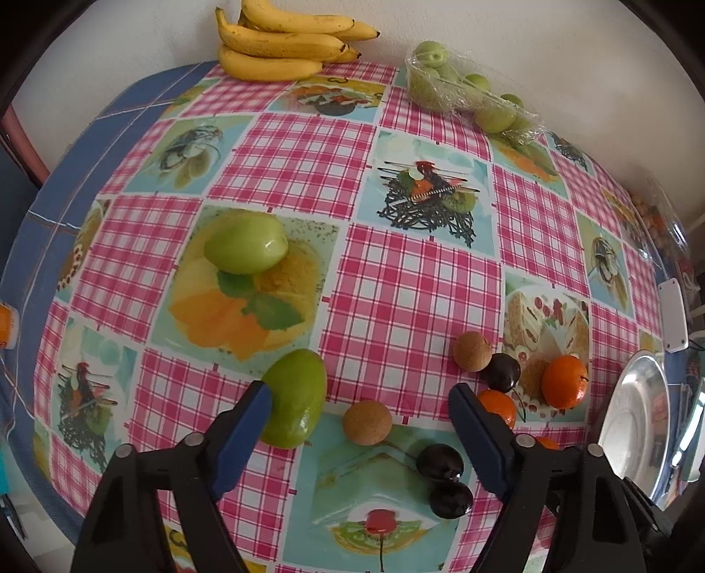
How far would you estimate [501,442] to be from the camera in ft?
0.238

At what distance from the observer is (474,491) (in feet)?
0.465

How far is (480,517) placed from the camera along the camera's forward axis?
134 millimetres

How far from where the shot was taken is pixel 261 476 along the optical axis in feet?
0.435

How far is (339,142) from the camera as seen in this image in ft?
0.687

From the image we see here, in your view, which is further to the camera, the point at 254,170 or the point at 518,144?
the point at 518,144

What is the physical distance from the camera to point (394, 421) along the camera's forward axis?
0.499 feet

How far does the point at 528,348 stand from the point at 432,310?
0.086 metres

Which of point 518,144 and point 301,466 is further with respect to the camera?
point 518,144

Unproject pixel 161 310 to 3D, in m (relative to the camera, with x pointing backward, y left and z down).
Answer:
(-0.154, 0.137, 0.000)

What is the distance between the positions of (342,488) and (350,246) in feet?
0.514

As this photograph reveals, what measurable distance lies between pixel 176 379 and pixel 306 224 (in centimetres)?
13.9

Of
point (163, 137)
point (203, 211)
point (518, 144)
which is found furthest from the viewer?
point (518, 144)

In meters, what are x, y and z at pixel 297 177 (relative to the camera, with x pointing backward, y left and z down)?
(-0.194, 0.048, -0.106)

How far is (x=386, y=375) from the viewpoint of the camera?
0.160 meters

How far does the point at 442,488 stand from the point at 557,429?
0.115 m

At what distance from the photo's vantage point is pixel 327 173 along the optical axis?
19.8 centimetres
